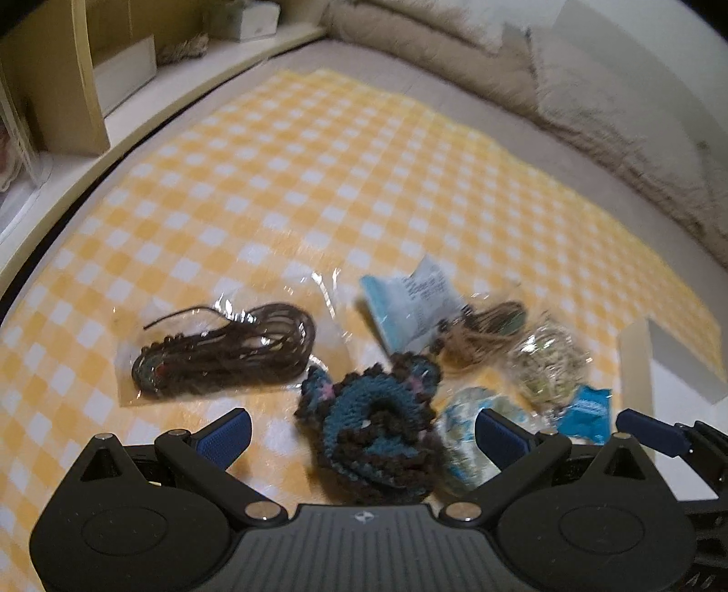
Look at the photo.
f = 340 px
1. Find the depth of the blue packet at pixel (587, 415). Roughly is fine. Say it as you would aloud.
Twenty-four centimetres
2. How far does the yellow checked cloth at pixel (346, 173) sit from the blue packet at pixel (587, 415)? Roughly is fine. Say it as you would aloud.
Thirty-three centimetres
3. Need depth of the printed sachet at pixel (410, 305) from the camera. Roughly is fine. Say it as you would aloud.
Twenty-four centimetres
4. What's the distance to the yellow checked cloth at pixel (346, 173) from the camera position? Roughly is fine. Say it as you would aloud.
Thirty-two centimetres
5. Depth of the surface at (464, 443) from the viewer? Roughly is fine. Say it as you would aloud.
Eighteen centimetres
